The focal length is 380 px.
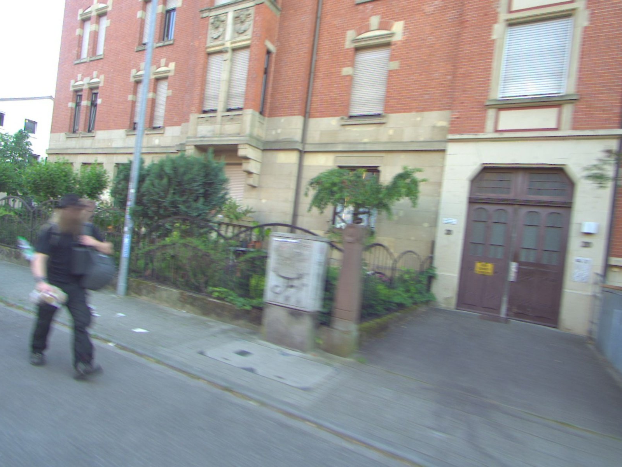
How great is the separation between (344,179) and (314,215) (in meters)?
3.55

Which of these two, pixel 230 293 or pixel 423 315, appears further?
pixel 423 315

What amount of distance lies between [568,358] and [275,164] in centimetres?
943

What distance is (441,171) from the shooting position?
1066 centimetres

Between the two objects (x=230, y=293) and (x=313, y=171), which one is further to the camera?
(x=313, y=171)

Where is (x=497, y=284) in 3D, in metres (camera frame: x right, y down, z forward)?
(4.74, 1.25, 9.90)

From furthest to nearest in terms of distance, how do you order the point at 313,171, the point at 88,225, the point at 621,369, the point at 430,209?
the point at 313,171, the point at 430,209, the point at 621,369, the point at 88,225

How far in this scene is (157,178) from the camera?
24.3 feet

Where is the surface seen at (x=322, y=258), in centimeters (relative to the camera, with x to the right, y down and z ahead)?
(15, 32, 516)

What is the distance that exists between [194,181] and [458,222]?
6.92m

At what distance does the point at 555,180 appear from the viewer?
9.55m

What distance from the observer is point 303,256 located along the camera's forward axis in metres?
5.16

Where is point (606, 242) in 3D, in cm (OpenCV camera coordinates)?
(657, 19, 877)

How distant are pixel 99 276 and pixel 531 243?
9.61 m

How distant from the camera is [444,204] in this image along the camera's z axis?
10410mm

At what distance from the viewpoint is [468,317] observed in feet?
30.6

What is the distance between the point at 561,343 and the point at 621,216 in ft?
10.8

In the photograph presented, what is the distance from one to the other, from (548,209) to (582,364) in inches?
172

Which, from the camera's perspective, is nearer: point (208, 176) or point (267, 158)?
point (208, 176)

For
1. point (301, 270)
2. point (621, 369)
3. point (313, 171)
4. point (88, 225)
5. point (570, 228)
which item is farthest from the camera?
point (313, 171)

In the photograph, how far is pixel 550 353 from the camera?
21.6 ft

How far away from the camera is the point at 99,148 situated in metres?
18.1

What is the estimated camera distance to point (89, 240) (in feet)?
12.0
